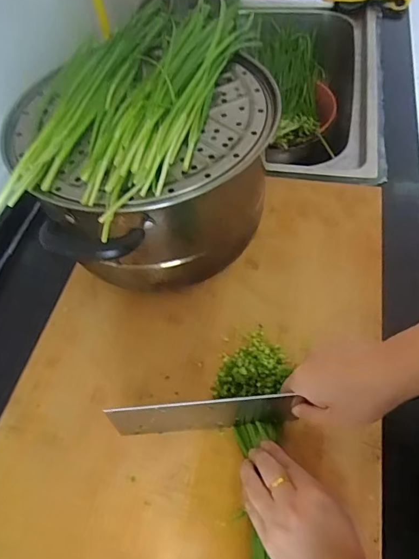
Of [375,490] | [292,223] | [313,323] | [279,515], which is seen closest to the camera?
[279,515]

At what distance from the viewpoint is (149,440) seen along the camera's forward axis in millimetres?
406

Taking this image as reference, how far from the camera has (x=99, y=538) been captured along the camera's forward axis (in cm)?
35.8

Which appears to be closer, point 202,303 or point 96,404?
point 96,404

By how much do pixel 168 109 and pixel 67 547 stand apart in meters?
0.407

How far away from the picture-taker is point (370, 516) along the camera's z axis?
359mm

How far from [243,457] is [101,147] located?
32.6 centimetres

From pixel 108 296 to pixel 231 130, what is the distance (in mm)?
242

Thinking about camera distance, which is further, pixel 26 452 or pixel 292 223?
pixel 292 223

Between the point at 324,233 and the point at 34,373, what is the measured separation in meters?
0.401

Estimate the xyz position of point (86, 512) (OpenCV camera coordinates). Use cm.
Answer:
(-11.3, 21.3, 36.9)

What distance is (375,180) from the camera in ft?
2.001

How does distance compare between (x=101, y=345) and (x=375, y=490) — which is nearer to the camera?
(x=375, y=490)

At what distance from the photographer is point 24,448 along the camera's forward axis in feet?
1.332

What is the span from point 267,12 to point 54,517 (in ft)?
3.560

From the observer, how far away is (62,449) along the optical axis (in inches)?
15.89

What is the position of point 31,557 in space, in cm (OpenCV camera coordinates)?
(-15.7, 24.5, 35.3)

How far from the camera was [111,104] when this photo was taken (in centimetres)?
44.5

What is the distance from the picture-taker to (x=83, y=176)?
15.02 inches

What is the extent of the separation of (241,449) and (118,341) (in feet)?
0.593

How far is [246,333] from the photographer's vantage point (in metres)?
0.469

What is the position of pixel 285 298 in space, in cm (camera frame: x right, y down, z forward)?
(9.1, 2.3, 49.6)

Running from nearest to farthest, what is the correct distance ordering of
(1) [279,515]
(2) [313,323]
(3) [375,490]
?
(1) [279,515], (3) [375,490], (2) [313,323]
